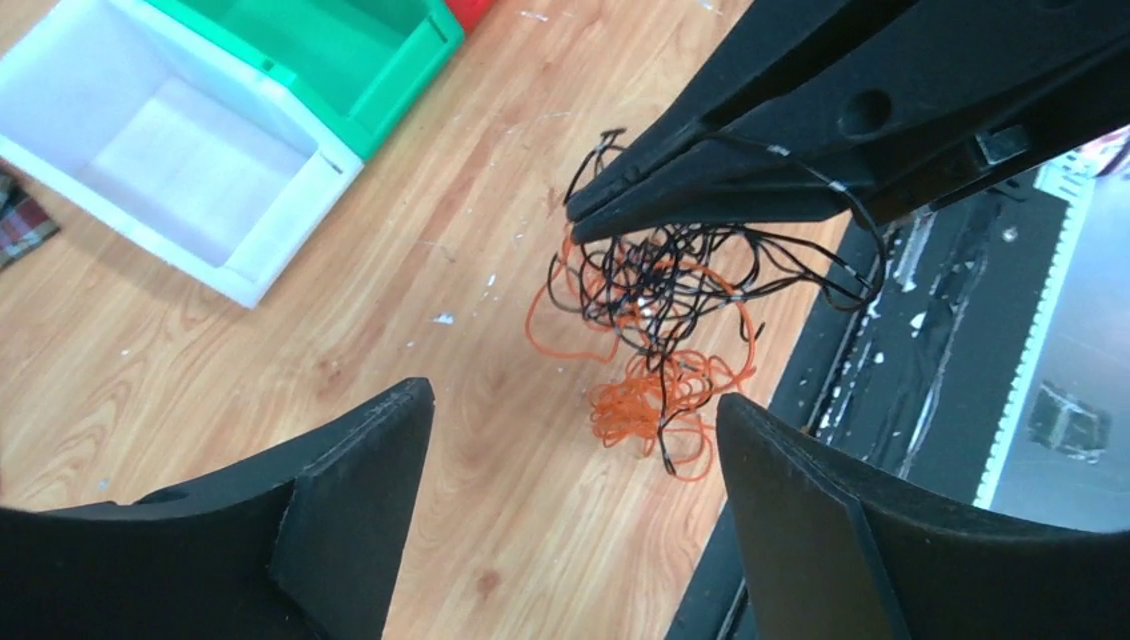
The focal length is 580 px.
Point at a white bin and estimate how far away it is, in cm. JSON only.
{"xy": [151, 127], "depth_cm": 40.4}
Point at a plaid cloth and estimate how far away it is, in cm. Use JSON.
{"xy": [29, 227], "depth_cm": 38.0}
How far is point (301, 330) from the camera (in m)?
0.385
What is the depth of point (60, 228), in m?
0.386
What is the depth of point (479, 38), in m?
0.443
